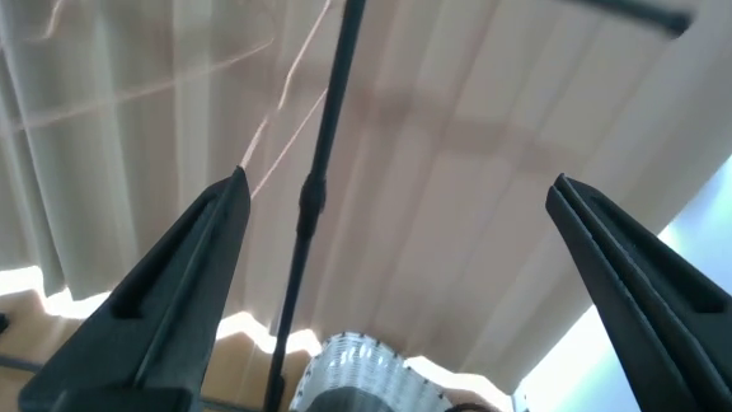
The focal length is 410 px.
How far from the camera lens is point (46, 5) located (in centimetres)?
67.1

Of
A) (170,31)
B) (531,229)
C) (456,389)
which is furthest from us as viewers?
(456,389)

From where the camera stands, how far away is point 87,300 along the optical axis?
110.0 cm

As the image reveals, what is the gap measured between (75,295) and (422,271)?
2.936 feet

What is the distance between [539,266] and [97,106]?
1.00m

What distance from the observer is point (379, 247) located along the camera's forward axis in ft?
3.40

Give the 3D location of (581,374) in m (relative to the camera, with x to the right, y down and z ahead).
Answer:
(0.525, 0.409, 0.993)

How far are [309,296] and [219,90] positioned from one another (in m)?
0.60

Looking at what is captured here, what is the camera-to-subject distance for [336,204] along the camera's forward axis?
0.96 metres

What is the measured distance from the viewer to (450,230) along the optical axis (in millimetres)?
973

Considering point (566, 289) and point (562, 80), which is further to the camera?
point (566, 289)

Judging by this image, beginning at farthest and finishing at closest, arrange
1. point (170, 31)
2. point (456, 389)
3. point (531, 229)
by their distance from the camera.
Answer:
point (456, 389) → point (531, 229) → point (170, 31)

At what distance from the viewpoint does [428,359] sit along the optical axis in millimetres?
1217

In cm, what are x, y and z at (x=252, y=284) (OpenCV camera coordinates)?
(-30.5, 21.1, 112.9)

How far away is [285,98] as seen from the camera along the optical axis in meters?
0.79

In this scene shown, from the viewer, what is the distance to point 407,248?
3.358 feet

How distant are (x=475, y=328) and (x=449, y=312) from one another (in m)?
0.09

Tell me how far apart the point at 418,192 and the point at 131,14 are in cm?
62.7

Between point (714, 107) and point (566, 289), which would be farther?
point (566, 289)

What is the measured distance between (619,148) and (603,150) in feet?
0.09

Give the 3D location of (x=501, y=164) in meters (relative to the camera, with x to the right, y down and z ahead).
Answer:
(0.282, -0.085, 0.855)

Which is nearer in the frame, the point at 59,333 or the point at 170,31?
the point at 170,31

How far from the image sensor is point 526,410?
116.0cm
